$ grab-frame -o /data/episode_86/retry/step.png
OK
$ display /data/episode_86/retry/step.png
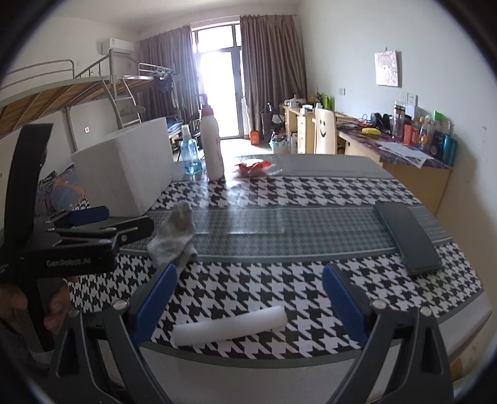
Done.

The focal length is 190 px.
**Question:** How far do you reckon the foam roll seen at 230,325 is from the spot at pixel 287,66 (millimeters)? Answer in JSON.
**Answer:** {"result_mm": 4060}

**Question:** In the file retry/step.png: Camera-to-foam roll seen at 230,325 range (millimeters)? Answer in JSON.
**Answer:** {"result_mm": 154}

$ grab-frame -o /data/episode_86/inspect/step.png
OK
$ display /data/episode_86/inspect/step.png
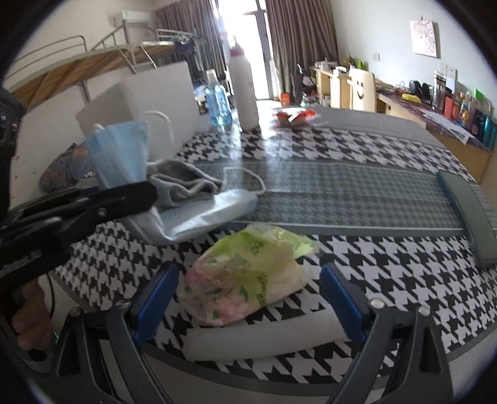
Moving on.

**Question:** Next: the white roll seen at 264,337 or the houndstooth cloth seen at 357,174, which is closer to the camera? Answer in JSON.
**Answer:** {"result": "white roll"}

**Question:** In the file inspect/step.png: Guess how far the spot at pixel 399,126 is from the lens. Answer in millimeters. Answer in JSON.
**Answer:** {"result_mm": 315}

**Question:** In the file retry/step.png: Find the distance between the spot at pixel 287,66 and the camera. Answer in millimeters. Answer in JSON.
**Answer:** {"result_mm": 2857}

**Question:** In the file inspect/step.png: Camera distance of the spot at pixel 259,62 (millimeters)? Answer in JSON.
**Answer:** {"result_mm": 2880}

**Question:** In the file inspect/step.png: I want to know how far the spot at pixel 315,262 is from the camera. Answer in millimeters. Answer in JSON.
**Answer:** {"result_mm": 136}

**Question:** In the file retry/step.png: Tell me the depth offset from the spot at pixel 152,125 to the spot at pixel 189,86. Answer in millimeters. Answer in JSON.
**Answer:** {"result_mm": 2716}

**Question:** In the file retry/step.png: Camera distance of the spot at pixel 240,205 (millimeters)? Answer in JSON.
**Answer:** {"result_mm": 337}

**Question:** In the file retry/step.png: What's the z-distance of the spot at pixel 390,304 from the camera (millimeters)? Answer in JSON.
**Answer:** {"result_mm": 150}

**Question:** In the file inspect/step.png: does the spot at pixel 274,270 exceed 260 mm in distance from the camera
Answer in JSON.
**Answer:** {"result": false}

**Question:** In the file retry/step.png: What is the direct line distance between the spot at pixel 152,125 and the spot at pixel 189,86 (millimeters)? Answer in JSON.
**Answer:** {"result_mm": 3699}

